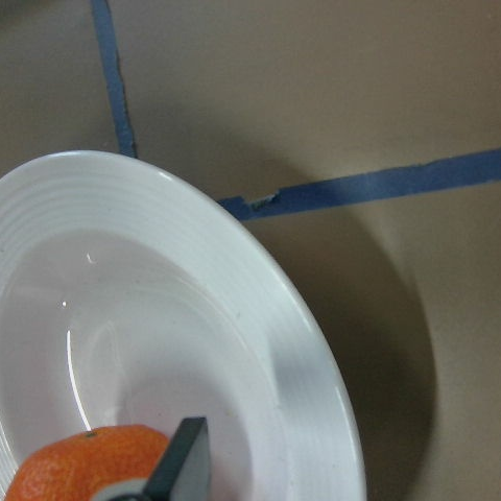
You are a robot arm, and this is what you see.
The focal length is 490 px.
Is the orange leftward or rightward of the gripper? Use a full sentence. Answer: With the gripper as reference, the orange sits to the left.
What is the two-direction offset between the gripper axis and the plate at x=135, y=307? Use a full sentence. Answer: You point straight at the plate after moving 3.6 inches left and 1.1 inches up.
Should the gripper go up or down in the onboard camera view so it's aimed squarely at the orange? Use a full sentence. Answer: For the jaws to point directly at the orange, the camera frame direction is down.
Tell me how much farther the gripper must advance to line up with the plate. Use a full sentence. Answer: Along where the gripper points, the separation between its tips and the plate is 2.1 inches.
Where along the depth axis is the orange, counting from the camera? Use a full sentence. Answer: From the lens, the orange is about 7.2 inches away.
